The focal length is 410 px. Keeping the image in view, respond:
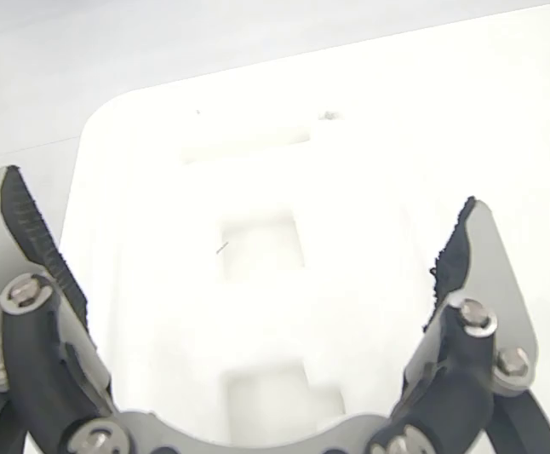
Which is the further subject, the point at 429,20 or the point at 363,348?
the point at 429,20

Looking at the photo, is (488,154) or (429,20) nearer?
(488,154)

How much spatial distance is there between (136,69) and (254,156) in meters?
1.43

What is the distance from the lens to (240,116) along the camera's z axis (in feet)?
0.98

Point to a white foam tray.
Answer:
(132, 201)

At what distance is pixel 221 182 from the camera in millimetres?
266

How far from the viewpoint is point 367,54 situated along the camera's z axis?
0.37 metres

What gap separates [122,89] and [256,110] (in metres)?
1.33

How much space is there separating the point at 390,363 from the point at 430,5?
161.1 cm

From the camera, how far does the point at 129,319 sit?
0.22 metres

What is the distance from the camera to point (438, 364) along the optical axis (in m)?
0.08

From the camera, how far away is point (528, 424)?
8.3 centimetres

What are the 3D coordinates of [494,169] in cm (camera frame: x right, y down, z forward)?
(15.5, -4.0, 29.0)

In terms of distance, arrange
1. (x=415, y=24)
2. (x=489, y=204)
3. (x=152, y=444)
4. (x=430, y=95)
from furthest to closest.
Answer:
(x=415, y=24)
(x=430, y=95)
(x=489, y=204)
(x=152, y=444)

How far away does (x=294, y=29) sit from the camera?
4.848 feet

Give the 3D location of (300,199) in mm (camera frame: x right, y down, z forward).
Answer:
(15, -17, 249)

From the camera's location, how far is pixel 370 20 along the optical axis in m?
1.45

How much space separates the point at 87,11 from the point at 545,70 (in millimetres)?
2018
